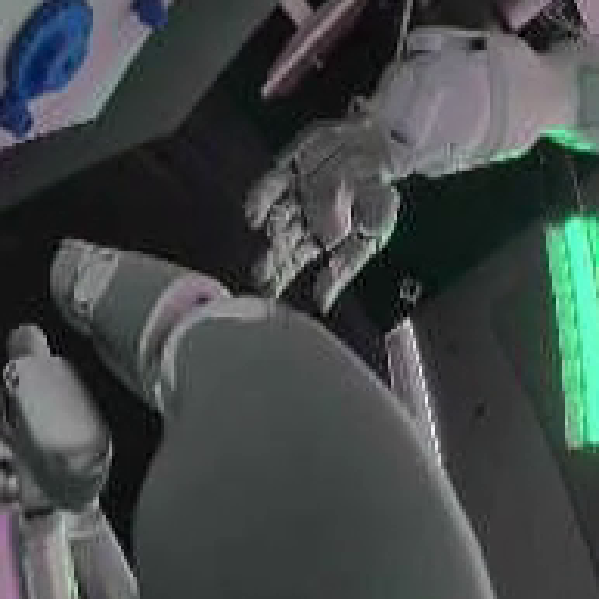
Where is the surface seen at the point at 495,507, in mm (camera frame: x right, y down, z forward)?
(946, 705, 1801)

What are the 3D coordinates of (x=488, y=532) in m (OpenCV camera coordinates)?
(0.898, 0.771, 1.730)

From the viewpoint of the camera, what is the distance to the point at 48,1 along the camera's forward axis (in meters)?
0.183

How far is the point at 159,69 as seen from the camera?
0.459m

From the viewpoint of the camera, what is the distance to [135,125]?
55.3 cm

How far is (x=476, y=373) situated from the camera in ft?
8.145

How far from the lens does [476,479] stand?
196.7 cm

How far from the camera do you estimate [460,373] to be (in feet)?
8.378

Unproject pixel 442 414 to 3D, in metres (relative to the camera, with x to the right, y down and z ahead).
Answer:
(0.846, 0.495, 2.401)

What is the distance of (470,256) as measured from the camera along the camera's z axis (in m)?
3.056

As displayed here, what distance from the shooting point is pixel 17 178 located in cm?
31.7

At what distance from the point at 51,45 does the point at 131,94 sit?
25.5 cm

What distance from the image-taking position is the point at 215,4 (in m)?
0.437
